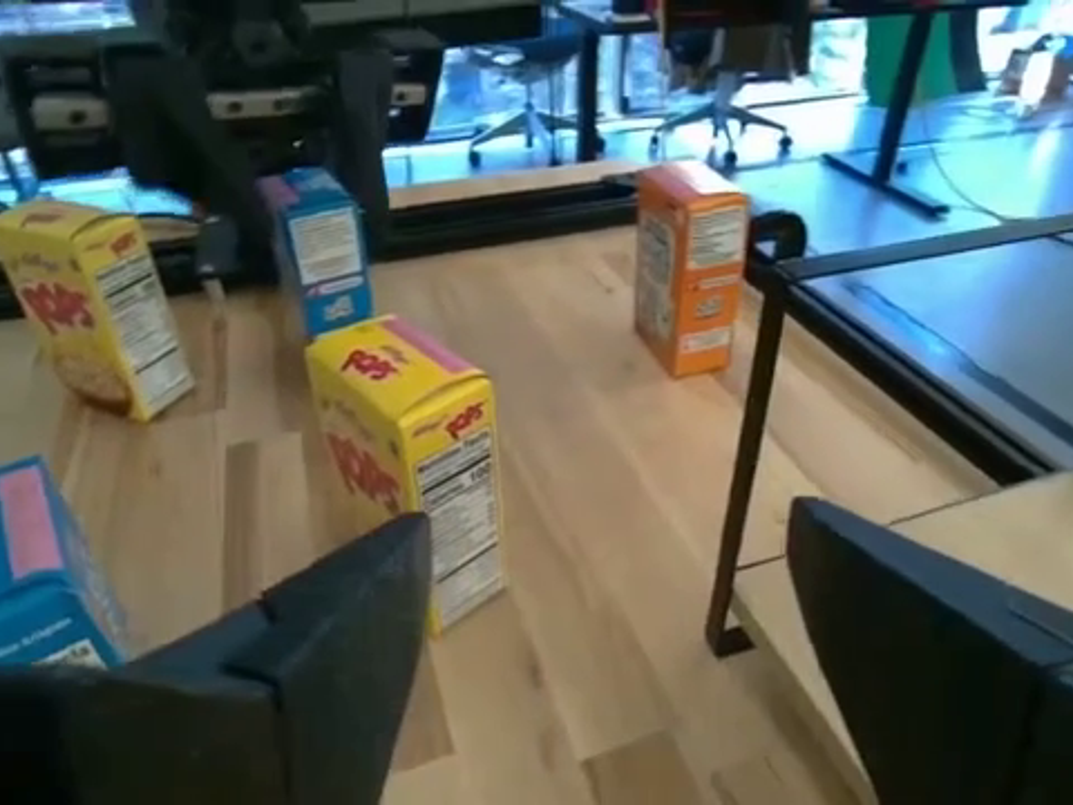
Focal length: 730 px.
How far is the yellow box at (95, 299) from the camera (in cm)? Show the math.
Actual span: about 13.3 cm
Edges: (51, 202), (149, 416)
Span in the image = sqrt((149 - 51)^2 + (416 - 202)^2) = 235 px
Depth = focal length * actual span / span in the image = 730 * 13.3 / 235 = 41.3 cm
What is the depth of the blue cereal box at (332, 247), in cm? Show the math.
Actual span: about 5.0 cm
Edges: (279, 258), (363, 241)
Span in the image = sqrt((363 - 279)^2 + (258 - 241)^2) = 86 px
Depth = focal length * actual span / span in the image = 730 * 5.0 / 86 = 42.4 cm
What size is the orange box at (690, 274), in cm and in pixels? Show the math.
Actual span: about 13.6 cm
Edges: (688, 374), (693, 162)
Span in the image = sqrt((693 - 688)^2 + (374 - 162)^2) = 212 px
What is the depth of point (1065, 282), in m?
2.49
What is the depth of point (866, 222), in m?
2.92
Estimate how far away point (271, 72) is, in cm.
33.2
